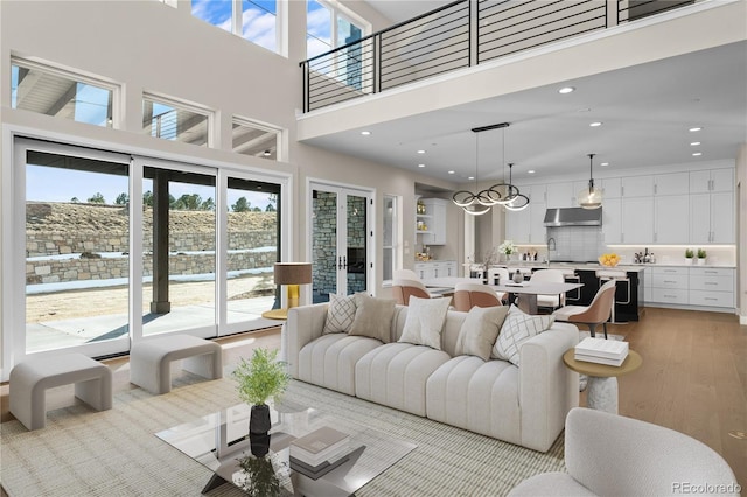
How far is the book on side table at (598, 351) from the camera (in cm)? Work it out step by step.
Edge pixels: (574, 346), (628, 354)
Actual size ≈ 32.2 cm
Size in the image = sqrt((628 - 574)^2 + (354 - 346)^2) = 55 px
Focal length ≈ 420 px
Depth = focal length * actual size / size in the image = 420 * 32.2 / 55 = 245.9 cm
